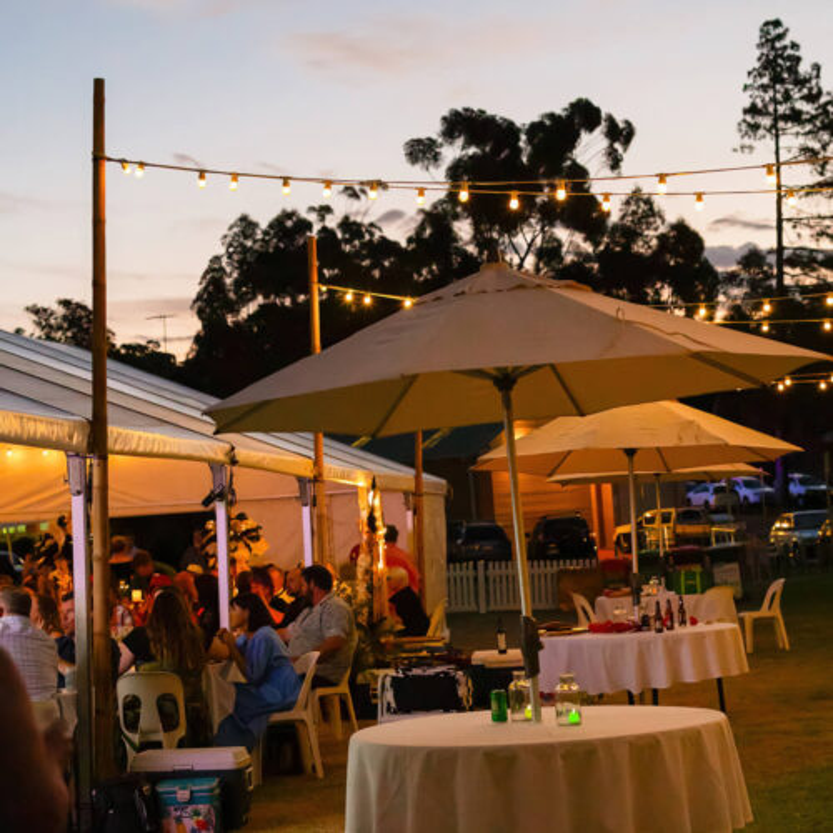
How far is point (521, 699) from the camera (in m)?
6.102
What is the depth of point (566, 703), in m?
5.848
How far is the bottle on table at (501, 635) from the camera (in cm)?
1026.6
